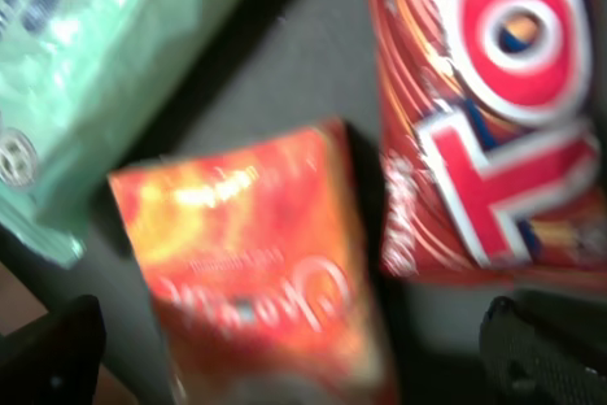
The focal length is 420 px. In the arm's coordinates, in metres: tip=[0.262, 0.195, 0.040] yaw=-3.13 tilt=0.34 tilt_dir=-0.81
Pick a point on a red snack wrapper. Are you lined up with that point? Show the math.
Red snack wrapper: pixel (243, 223)
Spot straight below the gripper: (283, 321)
Gap right in the picture ≈ -0.008 m
Gap up in the picture ≈ 0.024 m
Picture right, in the arm's axes = (cos(yaw), sin(yaw)) = (cos(-3.13), sin(-3.13)) = (-1.000, -0.012)
Picture up, in the arm's axes = (-sin(yaw), cos(yaw)) = (0.012, -1.000)
Move = gap right · picture right + gap up · picture up = -0.008 · (-1.000, -0.012) + 0.024 · (0.012, -1.000) = (0.008, -0.024) m
Goal = tip + move = (0.262, 0.195) + (0.008, -0.024) = (0.270, 0.171) m
Distance to move = √(0.008² + (-0.024)²) = 0.025 m
Lined up (within 0.02 m)? 0.025 ≥ 0.02, so no
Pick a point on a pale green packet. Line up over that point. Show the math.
Pale green packet: pixel (42, 34)
Spot straight below the gripper: (283, 321)
Gap right in the picture ≈ -0.061 m
Gap up in the picture ≈ 0.064 m
Picture right, in the arm's axes = (cos(yaw), sin(yaw)) = (cos(-3.13), sin(-3.13)) = (-1.000, -0.012)
Picture up, in the arm's axes = (-sin(yaw), cos(yaw)) = (0.012, -1.000)
Move = gap right · picture right + gap up · picture up = -0.061 · (-1.000, -0.012) + 0.064 · (0.012, -1.000) = (0.062, -0.063) m
Goal = tip + move = (0.262, 0.195) + (0.062, -0.063) = (0.324, 0.132) m
Distance to move = √(0.062² + (-0.063)²) = 0.088 m
Lined up to begin with (within 0.02 m)? 0.088 ≥ 0.02, so no
